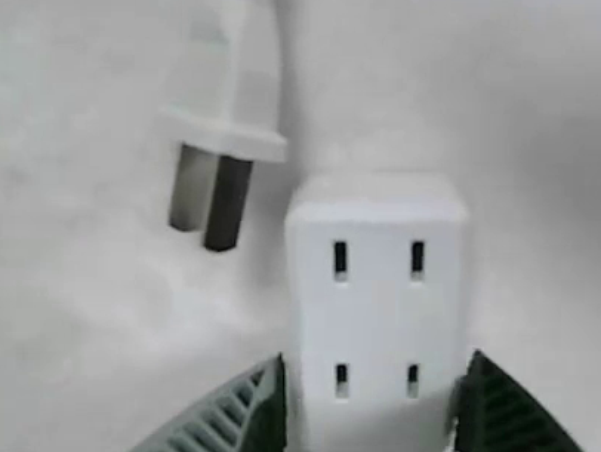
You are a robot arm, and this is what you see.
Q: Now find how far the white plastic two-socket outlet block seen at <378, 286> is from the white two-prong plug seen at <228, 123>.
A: 0.035 metres.
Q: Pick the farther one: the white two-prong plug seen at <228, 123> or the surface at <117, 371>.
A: The surface at <117, 371>.
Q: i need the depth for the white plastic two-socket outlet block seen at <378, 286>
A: 0.103 metres.
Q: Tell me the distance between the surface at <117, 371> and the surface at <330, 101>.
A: 0.065 metres.
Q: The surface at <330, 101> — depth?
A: 0.106 metres.
